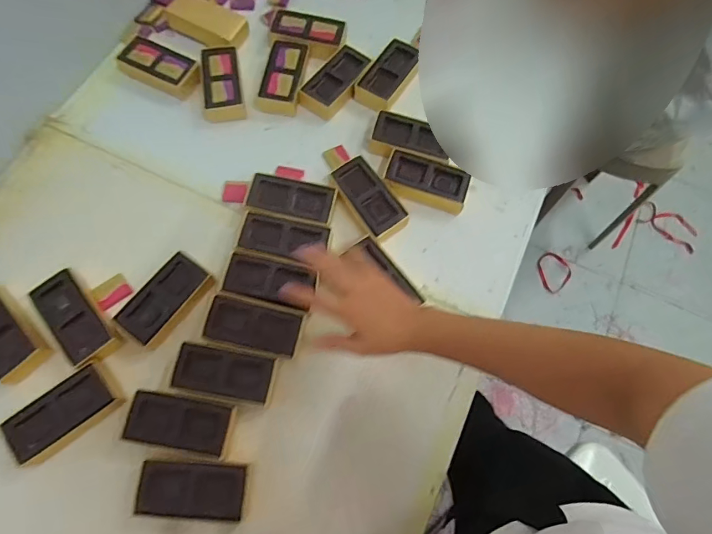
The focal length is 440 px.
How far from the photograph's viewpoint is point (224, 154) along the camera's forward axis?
631 mm

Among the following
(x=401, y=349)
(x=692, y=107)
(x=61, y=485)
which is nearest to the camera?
(x=401, y=349)

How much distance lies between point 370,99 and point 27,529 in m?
0.681

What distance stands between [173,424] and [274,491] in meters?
0.133

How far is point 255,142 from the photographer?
0.640m

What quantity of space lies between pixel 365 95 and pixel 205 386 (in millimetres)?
456

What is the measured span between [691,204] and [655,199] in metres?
0.106

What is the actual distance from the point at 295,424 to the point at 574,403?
295 mm

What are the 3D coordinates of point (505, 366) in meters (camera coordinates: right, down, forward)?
(0.132, 0.088, 0.388)

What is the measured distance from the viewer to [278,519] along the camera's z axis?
1.551 ft

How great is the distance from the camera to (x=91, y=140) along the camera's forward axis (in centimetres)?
63.3

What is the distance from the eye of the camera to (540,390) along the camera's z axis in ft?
1.212

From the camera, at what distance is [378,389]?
52.3 centimetres

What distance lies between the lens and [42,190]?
605 millimetres

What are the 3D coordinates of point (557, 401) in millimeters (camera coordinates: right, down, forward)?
(166, 111, 361)

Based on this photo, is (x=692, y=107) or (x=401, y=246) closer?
(x=401, y=246)

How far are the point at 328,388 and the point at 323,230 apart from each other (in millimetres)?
196

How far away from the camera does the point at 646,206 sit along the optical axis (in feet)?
4.795

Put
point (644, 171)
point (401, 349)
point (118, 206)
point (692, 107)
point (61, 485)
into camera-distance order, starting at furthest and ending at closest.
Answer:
point (644, 171) → point (692, 107) → point (118, 206) → point (61, 485) → point (401, 349)

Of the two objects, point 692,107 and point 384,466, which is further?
point 692,107

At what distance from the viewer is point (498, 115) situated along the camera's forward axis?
26.32 inches

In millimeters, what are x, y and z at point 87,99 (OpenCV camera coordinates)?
(-394, -246, 644)

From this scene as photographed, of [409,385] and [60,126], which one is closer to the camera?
[409,385]
